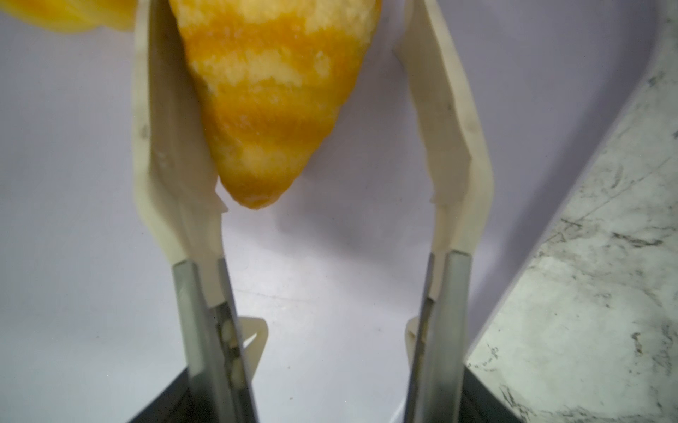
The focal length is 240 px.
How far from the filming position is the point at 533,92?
0.108 metres

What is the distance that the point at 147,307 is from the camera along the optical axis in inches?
4.99

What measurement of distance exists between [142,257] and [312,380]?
0.377ft

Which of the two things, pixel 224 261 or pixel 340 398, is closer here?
pixel 224 261

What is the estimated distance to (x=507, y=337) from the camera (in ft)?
0.474

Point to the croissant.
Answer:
(271, 92)

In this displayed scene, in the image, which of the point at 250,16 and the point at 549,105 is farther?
the point at 549,105

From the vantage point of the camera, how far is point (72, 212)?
11.3 centimetres

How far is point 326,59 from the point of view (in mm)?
73

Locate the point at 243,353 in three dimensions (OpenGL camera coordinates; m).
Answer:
(-0.026, -0.043, -0.073)

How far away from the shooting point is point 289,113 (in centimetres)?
7.7

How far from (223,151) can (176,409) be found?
69 millimetres

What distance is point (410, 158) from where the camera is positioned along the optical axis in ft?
0.370

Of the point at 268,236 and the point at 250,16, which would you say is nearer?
the point at 250,16

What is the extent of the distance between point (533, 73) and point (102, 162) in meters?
0.198

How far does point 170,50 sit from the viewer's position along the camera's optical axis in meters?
0.074

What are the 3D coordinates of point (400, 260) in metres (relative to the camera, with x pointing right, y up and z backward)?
(0.038, -0.029, -0.126)

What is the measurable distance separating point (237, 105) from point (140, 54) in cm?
2.8
